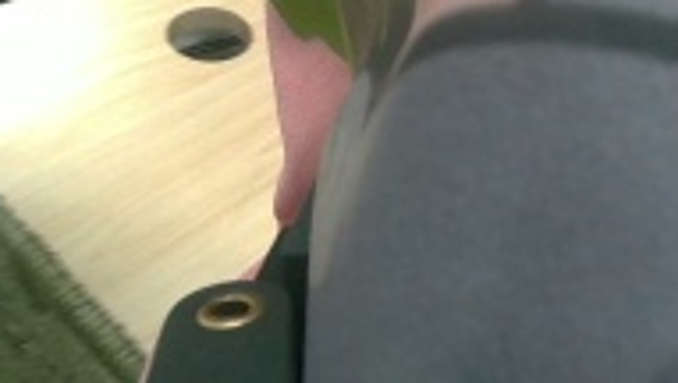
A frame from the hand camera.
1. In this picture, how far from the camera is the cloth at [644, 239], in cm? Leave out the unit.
4.6
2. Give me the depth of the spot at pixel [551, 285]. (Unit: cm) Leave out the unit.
4.9
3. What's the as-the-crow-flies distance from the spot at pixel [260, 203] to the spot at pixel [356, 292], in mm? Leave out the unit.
345
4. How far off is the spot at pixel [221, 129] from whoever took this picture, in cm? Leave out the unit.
43.1
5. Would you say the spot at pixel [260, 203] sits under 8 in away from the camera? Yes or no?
no
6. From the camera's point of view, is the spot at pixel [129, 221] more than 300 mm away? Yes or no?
yes
